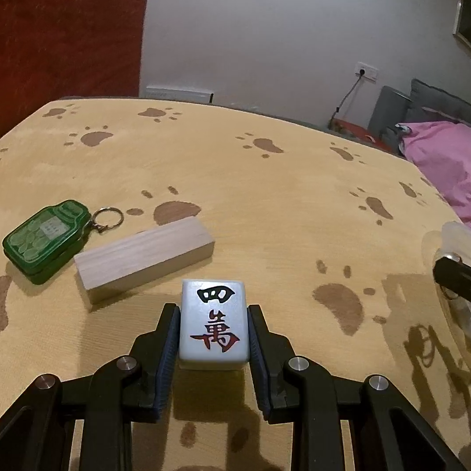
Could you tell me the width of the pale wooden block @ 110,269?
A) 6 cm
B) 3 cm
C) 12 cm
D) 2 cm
B) 3 cm

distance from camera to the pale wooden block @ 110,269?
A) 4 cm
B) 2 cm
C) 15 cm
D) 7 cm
C) 15 cm

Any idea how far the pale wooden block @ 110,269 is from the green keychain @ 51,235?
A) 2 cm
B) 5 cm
B) 5 cm

